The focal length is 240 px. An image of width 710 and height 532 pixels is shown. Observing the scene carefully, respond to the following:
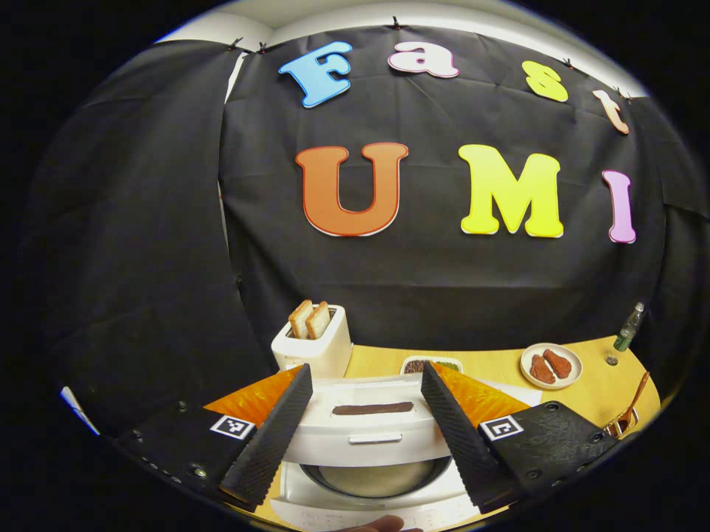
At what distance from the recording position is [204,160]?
542mm

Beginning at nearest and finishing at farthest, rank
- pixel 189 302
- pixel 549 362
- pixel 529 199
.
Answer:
pixel 549 362
pixel 529 199
pixel 189 302

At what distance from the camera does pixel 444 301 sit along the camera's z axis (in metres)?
0.643

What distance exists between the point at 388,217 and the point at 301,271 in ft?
1.005

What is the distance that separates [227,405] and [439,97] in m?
0.801

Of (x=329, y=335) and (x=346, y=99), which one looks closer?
(x=329, y=335)

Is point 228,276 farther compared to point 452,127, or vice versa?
point 228,276

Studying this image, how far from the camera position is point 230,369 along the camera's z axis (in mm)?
700

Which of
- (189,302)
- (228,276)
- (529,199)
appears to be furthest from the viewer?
(228,276)

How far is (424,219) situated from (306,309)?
0.397m

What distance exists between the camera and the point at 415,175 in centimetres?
56.9

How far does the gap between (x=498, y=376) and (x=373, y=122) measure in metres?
0.831

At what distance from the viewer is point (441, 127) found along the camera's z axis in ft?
1.681

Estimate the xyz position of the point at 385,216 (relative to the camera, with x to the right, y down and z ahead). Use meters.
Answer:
(0.080, -0.152, 0.612)

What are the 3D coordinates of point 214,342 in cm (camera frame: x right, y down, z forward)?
(-48.4, 28.6, 65.3)

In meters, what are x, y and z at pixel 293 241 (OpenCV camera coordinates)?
(-0.179, -0.081, 0.661)

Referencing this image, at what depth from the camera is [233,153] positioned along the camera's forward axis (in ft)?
1.948

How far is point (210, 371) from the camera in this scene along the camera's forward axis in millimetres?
638

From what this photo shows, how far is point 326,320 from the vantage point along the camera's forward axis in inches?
20.48

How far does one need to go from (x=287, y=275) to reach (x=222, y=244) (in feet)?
0.801

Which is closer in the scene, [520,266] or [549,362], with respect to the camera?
[549,362]

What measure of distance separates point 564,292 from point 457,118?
699 millimetres

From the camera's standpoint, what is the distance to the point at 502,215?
1.802ft
